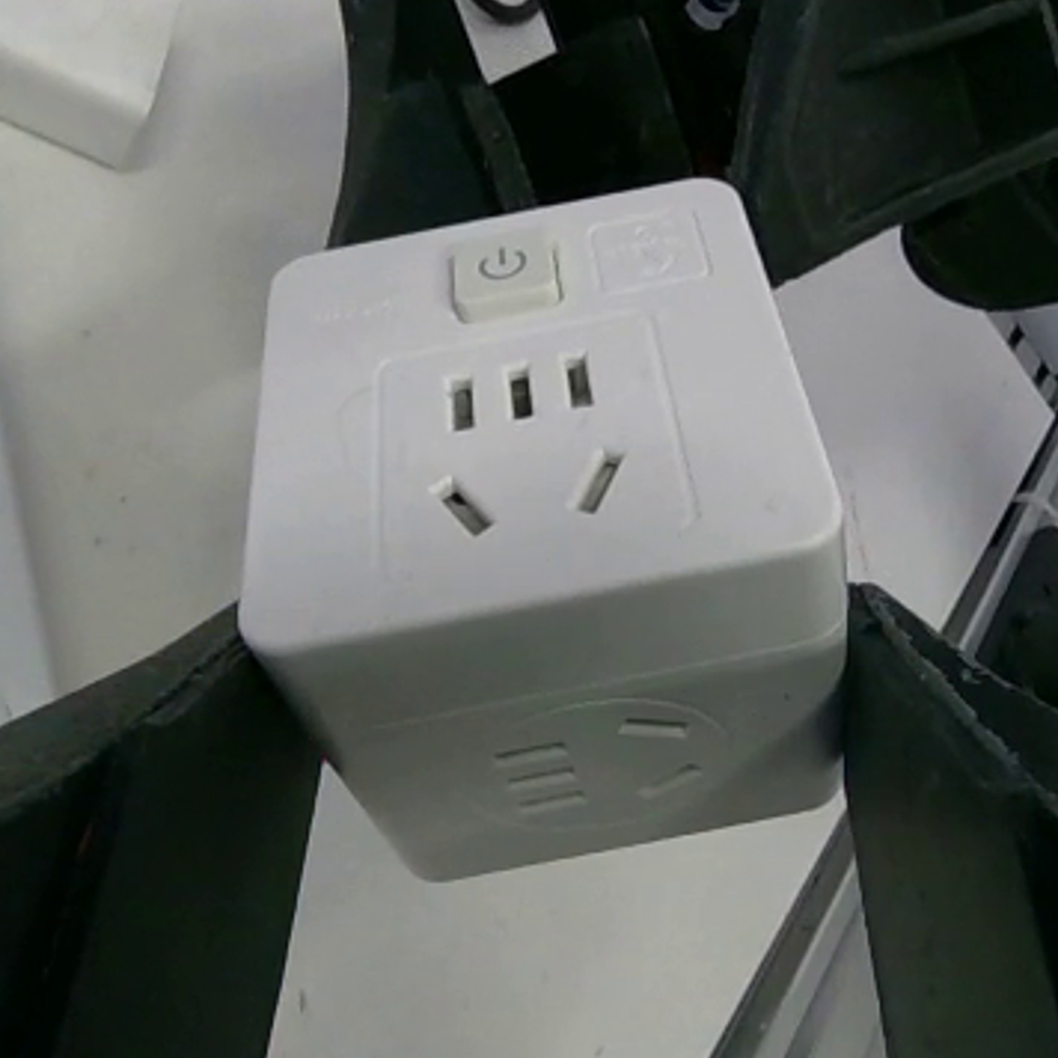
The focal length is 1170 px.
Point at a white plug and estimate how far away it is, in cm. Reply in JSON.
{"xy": [545, 601], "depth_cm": 10.7}
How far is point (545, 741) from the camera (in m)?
0.126
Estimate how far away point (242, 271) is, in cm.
35.9
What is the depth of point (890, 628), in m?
0.123
